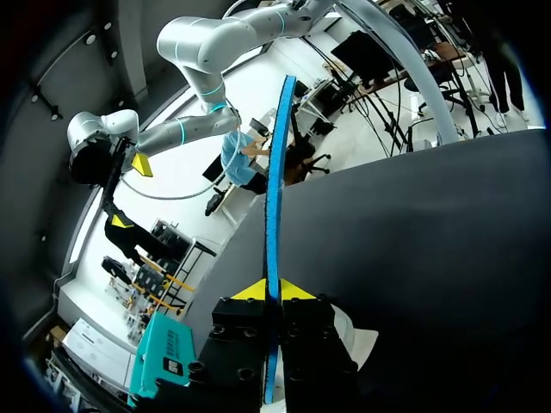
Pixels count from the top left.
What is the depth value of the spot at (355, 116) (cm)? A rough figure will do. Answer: 263 cm, roughly.
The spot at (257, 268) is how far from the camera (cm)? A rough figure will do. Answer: It's roughly 47 cm from the lens.
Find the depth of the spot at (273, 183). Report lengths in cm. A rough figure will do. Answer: Around 9 cm.
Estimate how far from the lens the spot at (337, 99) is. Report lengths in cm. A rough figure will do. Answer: The spot at (337, 99) sits about 320 cm away.
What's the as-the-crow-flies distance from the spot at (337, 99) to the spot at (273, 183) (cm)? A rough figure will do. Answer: Close to 415 cm.
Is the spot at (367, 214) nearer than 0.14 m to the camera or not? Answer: No
